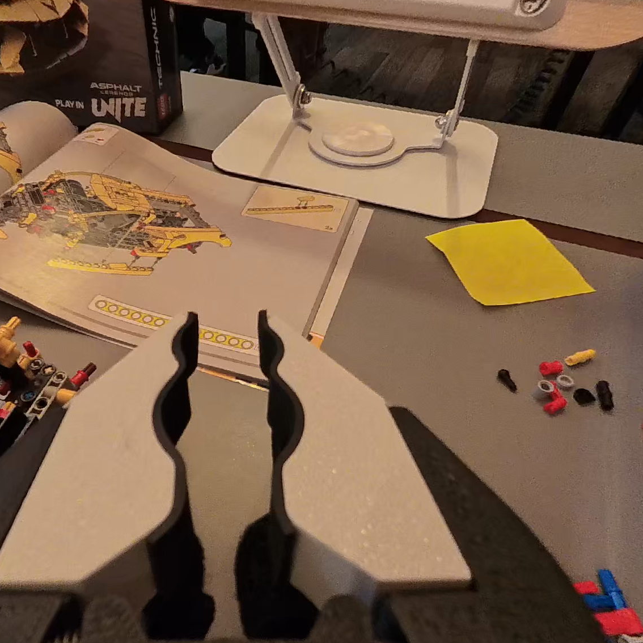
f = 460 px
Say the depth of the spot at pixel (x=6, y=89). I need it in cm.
approximately 41.0 cm
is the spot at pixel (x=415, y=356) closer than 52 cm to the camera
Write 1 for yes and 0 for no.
1
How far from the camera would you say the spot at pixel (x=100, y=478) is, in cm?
approximately 7.0 cm
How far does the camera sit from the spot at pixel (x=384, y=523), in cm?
approximately 7.1 cm
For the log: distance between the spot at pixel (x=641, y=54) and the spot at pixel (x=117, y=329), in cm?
approximately 305.7 cm
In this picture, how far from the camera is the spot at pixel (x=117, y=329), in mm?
approximately 257 mm
